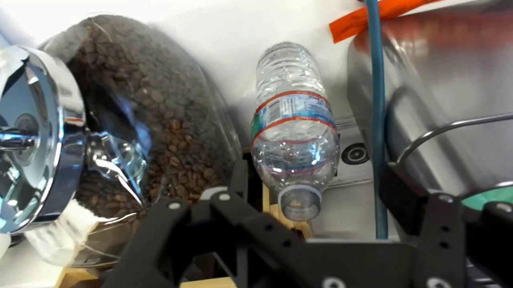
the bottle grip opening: 6.8cm
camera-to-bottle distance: 21.7cm
